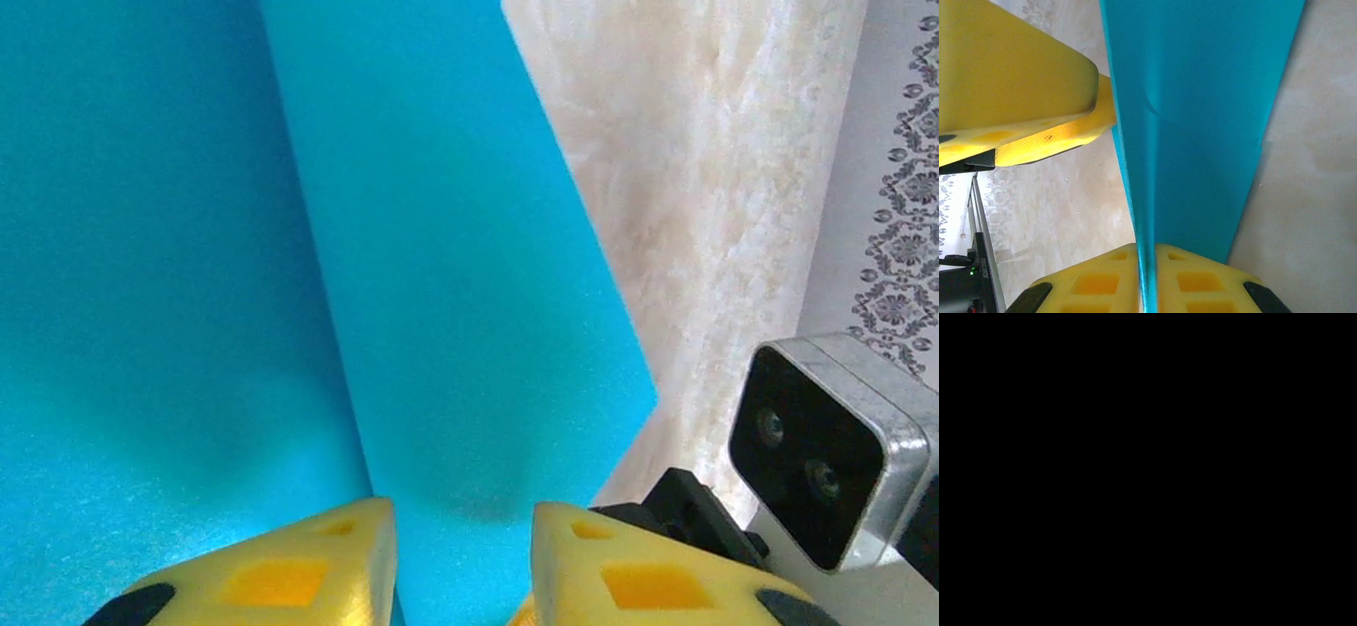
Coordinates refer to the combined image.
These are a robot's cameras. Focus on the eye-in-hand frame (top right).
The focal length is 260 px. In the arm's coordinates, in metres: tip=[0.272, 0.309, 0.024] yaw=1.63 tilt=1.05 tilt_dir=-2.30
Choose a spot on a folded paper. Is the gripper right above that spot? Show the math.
Folded paper: at (1200, 98)
Spot straight below the gripper: (1176, 252)
Error right in the picture ≈ 0.024 m
Error up in the picture ≈ 0.054 m
Picture right, in the arm's axes = (cos(yaw), sin(yaw)) = (cos(1.63), sin(1.63)) = (-0.059, 0.998)
Picture up, in the arm's axes = (-sin(yaw), cos(yaw)) = (-0.998, -0.059)
Move = error right × picture right + error up × picture up = 0.024 × (-0.059, 0.998) + 0.054 × (-0.998, -0.059) = (-0.055, 0.021) m
Target = tip + move = (0.272, 0.309) + (-0.055, 0.021) = (0.217, 0.330) m
Distance to move = √((-0.055)² + 0.021²) = 0.059 m
Lined up (within 0.02 m)? 0.059 ≥ 0.02, so no
